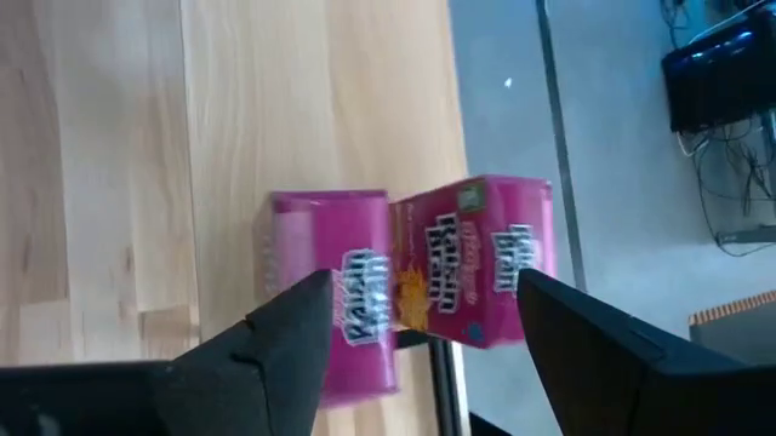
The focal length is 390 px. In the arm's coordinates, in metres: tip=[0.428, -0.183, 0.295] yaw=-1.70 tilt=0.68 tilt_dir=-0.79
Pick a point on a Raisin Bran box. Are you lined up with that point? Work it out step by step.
Raisin Bran box: pixel (473, 228)
Going straight down, the gripper lands at: (267, 281)
Error right in the picture ≈ 0.043 m
Error up in the picture ≈ 0.024 m
Picture right, in the arm's axes = (cos(yaw), sin(yaw)) = (cos(-1.70), sin(-1.70)) = (-0.129, -0.992)
Picture up, in the arm's axes = (-sin(yaw), cos(yaw)) = (0.992, -0.129)
Move = error right · picture right + error up · picture up = 0.043 · (-0.129, -0.992) + 0.024 · (0.992, -0.129) = (0.018, -0.046) m
Target = tip + move = (0.428, -0.183) + (0.018, -0.046) = (0.446, -0.229) m
Distance to move = √(0.018² + (-0.046)²) = 0.049 m
Lined up (within 0.02 m)? 0.049 ≥ 0.02, so no
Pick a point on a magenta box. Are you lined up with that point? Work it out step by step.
Magenta box: pixel (335, 225)
Going straight down, the gripper lands at: (267, 281)
Error right in the picture ≈ -0.003 m
Error up in the picture ≈ 0.027 m
Picture right, in the arm's axes = (cos(yaw), sin(yaw)) = (cos(-1.70), sin(-1.70)) = (-0.129, -0.992)
Picture up, in the arm's axes = (-sin(yaw), cos(yaw)) = (0.992, -0.129)
Move = error right · picture right + error up · picture up = -0.003 · (-0.129, -0.992) + 0.027 · (0.992, -0.129) = (0.027, -0.001) m
Target = tip + move = (0.428, -0.183) + (0.027, -0.001) = (0.455, -0.184) m
Distance to move = √(0.027² + (-0.001)²) = 0.027 m
Lined up (within 0.02 m)? 0.027 ≥ 0.02, so no
